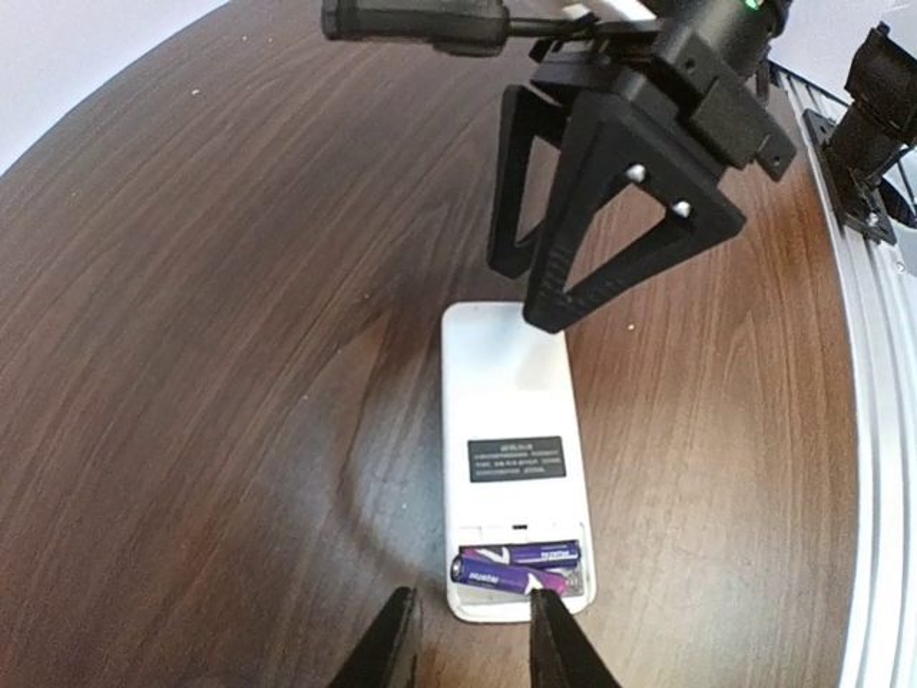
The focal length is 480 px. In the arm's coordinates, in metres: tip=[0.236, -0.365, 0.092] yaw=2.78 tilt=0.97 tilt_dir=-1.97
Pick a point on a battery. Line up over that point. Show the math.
Battery: at (473, 572)
Going straight down, the gripper lands at: (463, 613)
Gap right in the picture ≈ 0.003 m
Gap up in the picture ≈ 0.014 m
Picture right, in the arm's axes = (cos(yaw), sin(yaw)) = (cos(2.78), sin(2.78)) = (-0.935, 0.354)
Picture up, in the arm's axes = (-sin(yaw), cos(yaw)) = (-0.354, -0.935)
Move = gap right · picture right + gap up · picture up = 0.003 · (-0.935, 0.354) + 0.014 · (-0.354, -0.935) = (-0.008, -0.012) m
Target = tip + move = (0.236, -0.365) + (-0.008, -0.012) = (0.228, -0.377) m
Length of the move = √((-0.008)² + (-0.012)²) = 0.014 m
Already lined up (within 0.02 m)? 0.014 < 0.02, so yes
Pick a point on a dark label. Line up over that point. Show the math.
Dark label: at (536, 457)
Going straight down, the gripper lands at: (463, 613)
Gap right in the picture ≈ 0.027 m
Gap up in the picture ≈ 0.058 m
Picture right, in the arm's axes = (cos(yaw), sin(yaw)) = (cos(2.78), sin(2.78)) = (-0.935, 0.354)
Picture up, in the arm's axes = (-sin(yaw), cos(yaw)) = (-0.354, -0.935)
Move = gap right · picture right + gap up · picture up = 0.027 · (-0.935, 0.354) + 0.058 · (-0.354, -0.935) = (-0.046, -0.045) m
Target = tip + move = (0.236, -0.365) + (-0.046, -0.045) = (0.190, -0.410) m
Length of the move = √((-0.046)² + (-0.045)²) = 0.064 m
Already lined up (within 0.02 m)? 0.064 ≥ 0.02, so no
